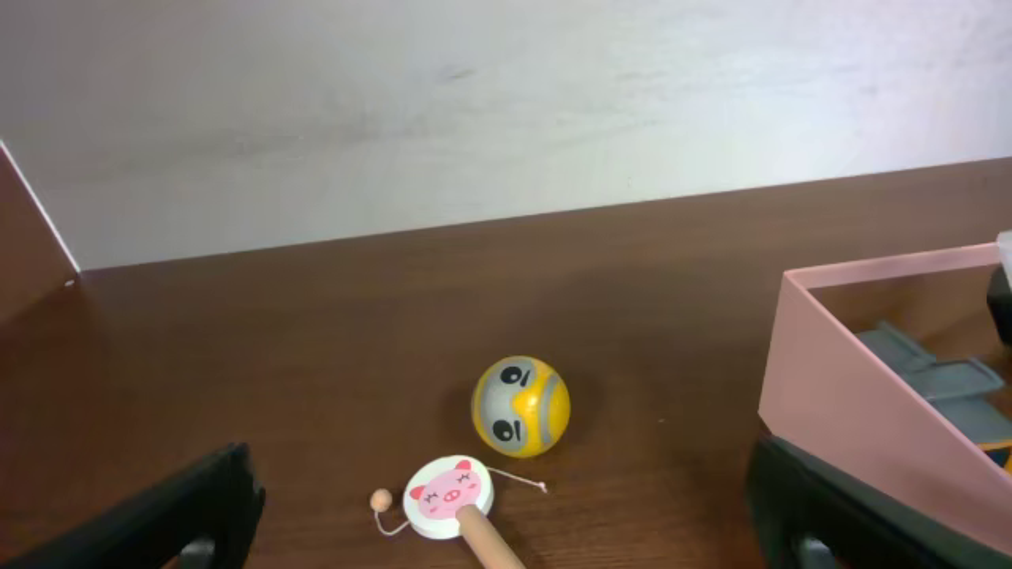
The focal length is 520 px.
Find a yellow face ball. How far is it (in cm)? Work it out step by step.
Position in the image: (522, 394)
Endpoints: (493, 448), (547, 366)
Apparent span = sqrt((547 - 493)^2 + (448 - 366)^2) = 98 px
Real span: about 5.5 cm
Distance = focal length * real span / apparent span = 520 * 5.5 / 98 = 29.2 cm
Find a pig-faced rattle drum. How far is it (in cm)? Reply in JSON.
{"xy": [448, 495], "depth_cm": 28.1}
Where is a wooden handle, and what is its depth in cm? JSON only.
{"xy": [483, 538], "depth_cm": 25.5}
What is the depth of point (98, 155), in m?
0.594
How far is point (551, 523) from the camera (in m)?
0.270
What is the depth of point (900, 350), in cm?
25.6
